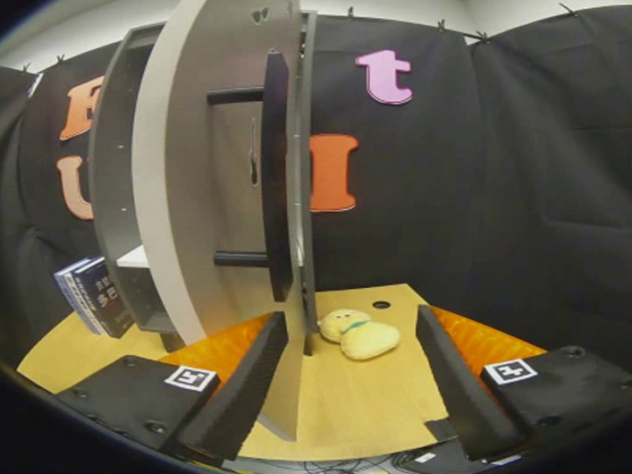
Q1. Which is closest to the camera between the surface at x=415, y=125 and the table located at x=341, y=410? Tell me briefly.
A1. The table located at x=341, y=410, I think.

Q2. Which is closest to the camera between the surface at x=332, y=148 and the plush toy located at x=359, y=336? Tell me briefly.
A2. The plush toy located at x=359, y=336, I think.

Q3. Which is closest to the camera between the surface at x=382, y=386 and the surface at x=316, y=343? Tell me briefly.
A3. The surface at x=382, y=386, I think.

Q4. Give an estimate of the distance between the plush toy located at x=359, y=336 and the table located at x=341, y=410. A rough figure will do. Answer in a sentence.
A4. I'd say 24 cm.

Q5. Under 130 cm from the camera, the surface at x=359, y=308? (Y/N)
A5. Y.

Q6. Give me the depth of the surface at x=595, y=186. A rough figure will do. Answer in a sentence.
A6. It's roughly 61 cm from the lens.

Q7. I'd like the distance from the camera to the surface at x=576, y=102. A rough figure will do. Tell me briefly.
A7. About 59 cm.

